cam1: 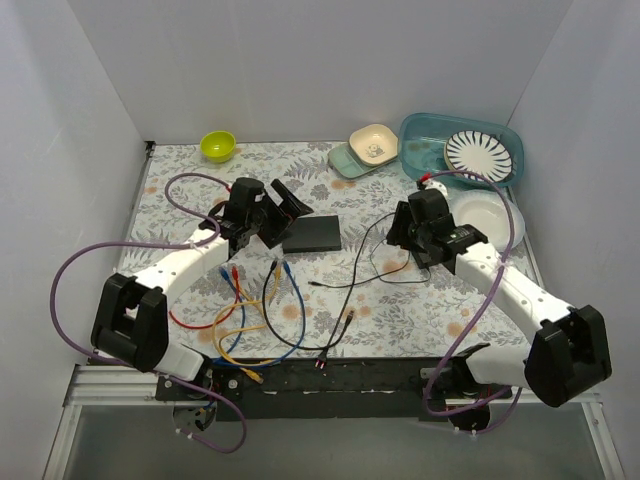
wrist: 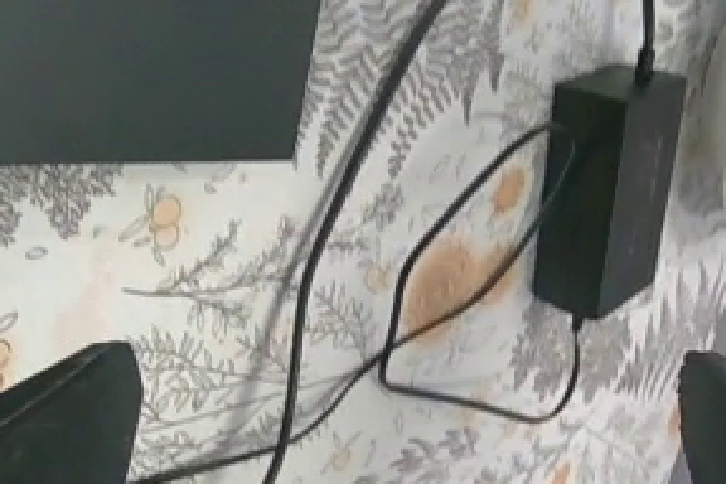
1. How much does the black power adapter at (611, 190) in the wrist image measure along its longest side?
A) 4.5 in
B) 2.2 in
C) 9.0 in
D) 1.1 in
A) 4.5 in
